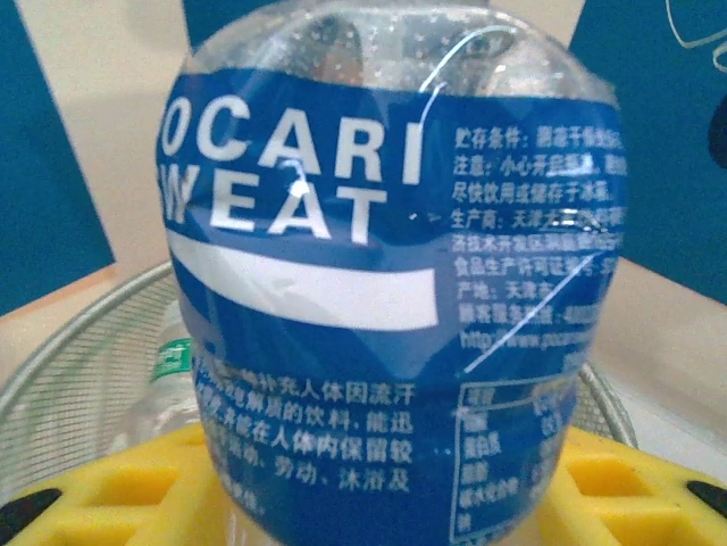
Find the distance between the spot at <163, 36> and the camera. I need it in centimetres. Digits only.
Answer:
38.6
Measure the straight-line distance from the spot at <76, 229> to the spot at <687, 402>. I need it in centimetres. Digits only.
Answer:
72.4
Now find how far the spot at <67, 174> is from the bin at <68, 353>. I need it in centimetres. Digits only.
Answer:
24.3
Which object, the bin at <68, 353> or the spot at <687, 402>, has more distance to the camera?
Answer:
spot at <687, 402>
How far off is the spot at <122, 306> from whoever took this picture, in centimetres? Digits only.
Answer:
22.8
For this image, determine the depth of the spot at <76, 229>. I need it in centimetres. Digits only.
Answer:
40.8
